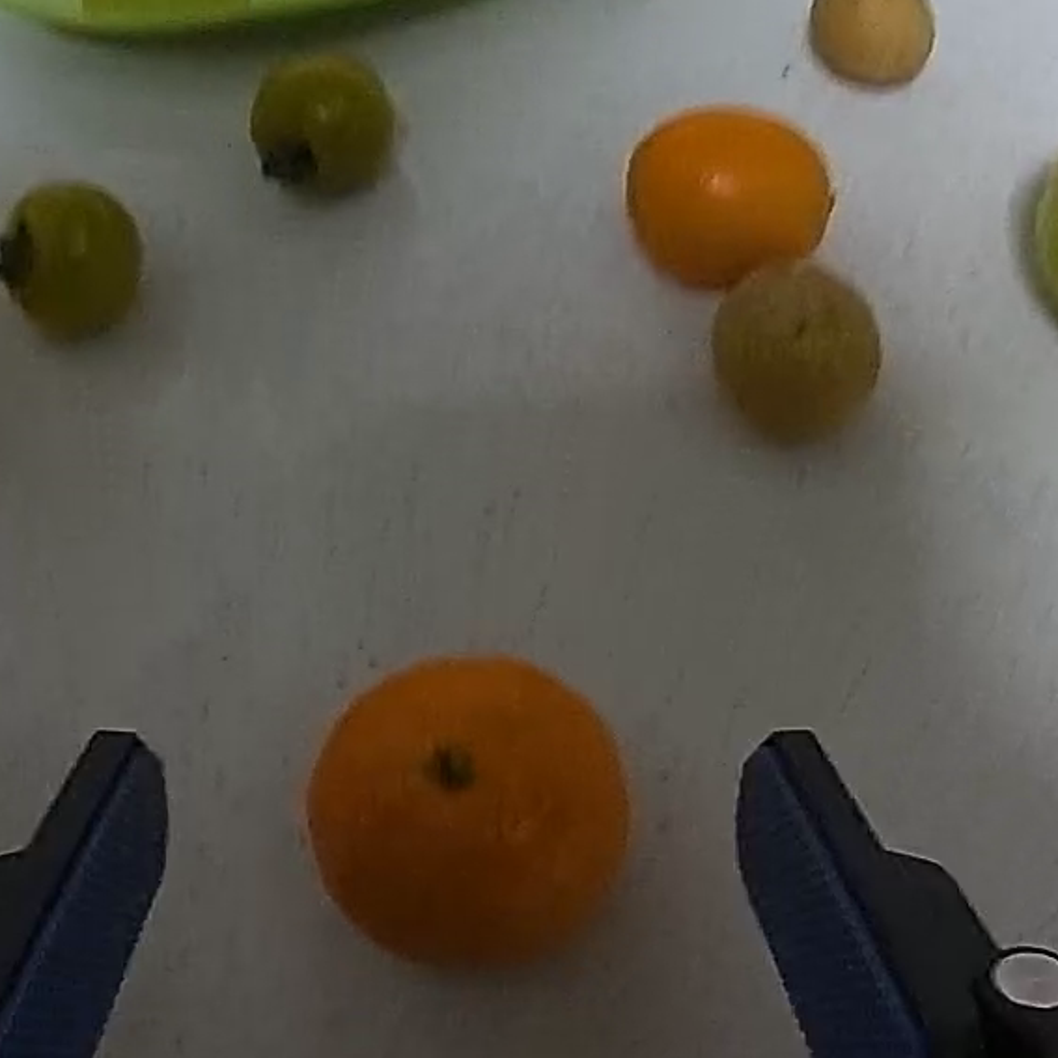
the orange at (471, 810) how wide
Measure in centimeters. Answer in a sentence. -> It's about 3.9 cm across.
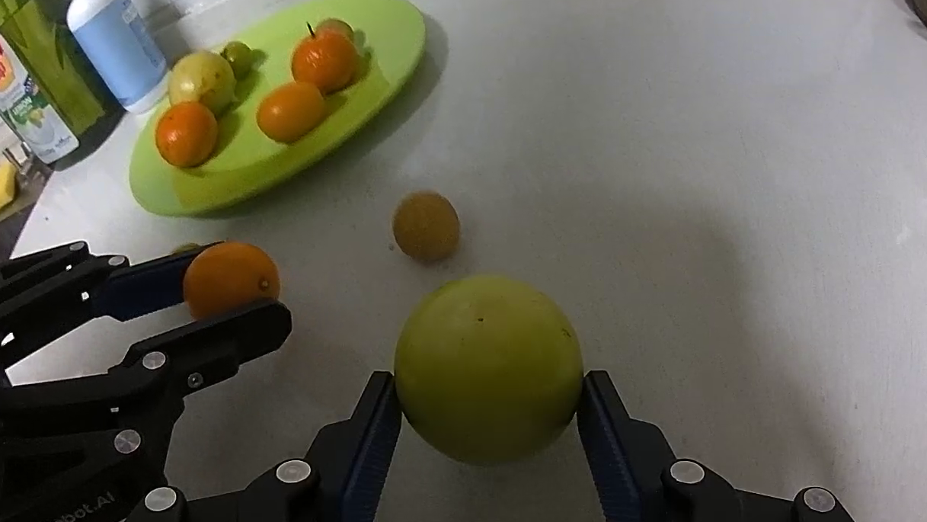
the big green fruit at (488, 369) how wide
Measure in centimeters. Answer in a sentence. -> It's about 4.4 cm across.
